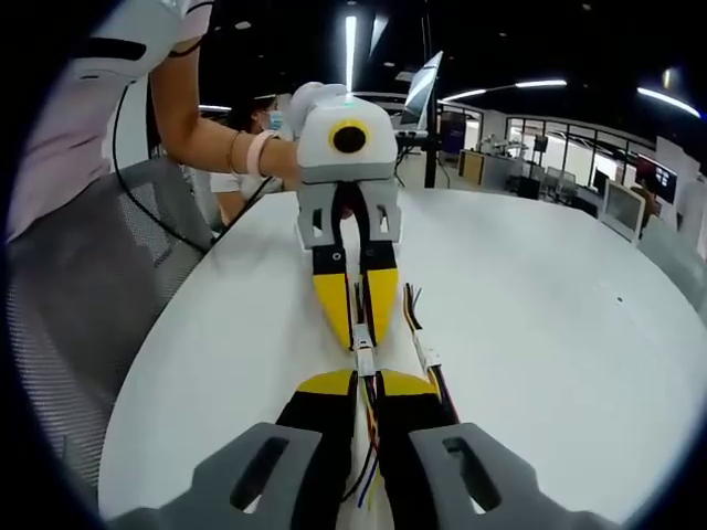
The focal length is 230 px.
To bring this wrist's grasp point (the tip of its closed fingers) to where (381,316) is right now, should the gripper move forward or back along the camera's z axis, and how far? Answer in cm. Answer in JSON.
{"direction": "forward", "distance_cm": 2.7}

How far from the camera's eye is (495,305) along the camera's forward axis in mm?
200

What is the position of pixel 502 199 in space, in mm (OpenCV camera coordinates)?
(407, -205, 571)

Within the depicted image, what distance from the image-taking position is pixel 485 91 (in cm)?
380.0

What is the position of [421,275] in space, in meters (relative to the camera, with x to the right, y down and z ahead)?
(0.063, 0.006, 0.244)

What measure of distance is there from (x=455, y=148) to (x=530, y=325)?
19.964ft

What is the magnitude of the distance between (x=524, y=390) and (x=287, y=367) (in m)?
0.171

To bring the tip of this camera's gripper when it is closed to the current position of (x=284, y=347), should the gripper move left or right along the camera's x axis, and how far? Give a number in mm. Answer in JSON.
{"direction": "left", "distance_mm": 70}

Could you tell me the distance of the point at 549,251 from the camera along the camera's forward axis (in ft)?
0.994

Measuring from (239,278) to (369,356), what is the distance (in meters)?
0.176

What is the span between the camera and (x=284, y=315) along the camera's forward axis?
7.53 inches

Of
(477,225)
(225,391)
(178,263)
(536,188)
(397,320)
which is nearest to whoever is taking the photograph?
(225,391)

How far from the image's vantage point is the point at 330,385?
3.84 inches

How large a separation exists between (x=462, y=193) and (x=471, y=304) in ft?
1.569

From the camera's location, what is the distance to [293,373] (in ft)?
0.469

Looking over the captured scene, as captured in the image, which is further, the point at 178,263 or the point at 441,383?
the point at 178,263

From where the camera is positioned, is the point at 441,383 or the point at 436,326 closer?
the point at 441,383

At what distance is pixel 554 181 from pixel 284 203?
5619 mm

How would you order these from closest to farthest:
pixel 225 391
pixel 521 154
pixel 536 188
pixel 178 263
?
pixel 225 391
pixel 178 263
pixel 536 188
pixel 521 154

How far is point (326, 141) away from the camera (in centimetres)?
12.7

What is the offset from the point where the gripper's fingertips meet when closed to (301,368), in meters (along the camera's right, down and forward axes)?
(-0.054, 0.013, 0.020)

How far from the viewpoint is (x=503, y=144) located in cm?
397.2

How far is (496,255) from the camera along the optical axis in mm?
285

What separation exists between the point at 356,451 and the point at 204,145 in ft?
1.308

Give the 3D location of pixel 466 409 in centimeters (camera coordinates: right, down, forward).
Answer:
(6.6, 8.8, 11.7)

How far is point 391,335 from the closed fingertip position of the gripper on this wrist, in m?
0.048

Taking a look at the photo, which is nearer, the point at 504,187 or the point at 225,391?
the point at 225,391
